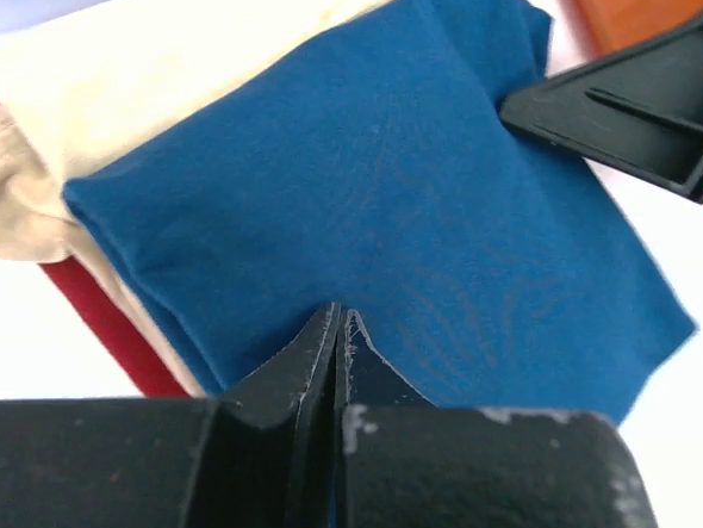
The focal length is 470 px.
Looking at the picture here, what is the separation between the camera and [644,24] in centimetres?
31.6

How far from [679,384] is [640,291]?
238 mm

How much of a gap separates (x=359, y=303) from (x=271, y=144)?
5.9cm

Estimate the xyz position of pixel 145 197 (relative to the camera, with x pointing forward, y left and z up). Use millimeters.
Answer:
(131, 58, 19)

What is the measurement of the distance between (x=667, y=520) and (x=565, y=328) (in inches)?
11.44

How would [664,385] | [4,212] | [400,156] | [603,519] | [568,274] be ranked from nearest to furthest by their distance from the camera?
[603,519] → [4,212] → [400,156] → [568,274] → [664,385]

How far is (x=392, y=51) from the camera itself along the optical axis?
6.98 inches

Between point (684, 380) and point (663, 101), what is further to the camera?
point (684, 380)

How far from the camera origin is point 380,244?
166 millimetres

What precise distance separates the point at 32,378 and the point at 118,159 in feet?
0.405

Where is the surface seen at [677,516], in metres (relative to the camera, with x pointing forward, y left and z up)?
(0.370, -0.262, -0.203)

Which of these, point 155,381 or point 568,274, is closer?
point 155,381

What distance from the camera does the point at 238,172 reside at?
14.4cm

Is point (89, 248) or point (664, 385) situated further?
point (664, 385)

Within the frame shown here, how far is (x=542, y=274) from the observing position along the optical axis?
0.195 meters

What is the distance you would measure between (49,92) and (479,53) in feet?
0.534

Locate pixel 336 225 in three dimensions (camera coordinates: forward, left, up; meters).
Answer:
(0.158, 0.005, 0.013)

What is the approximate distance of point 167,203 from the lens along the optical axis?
134mm

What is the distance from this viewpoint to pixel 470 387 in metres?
0.175

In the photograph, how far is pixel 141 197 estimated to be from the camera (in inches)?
5.15

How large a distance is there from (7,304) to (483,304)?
0.652ft

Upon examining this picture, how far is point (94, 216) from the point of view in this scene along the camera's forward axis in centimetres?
12.7

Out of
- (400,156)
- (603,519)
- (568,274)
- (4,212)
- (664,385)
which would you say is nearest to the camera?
(603,519)
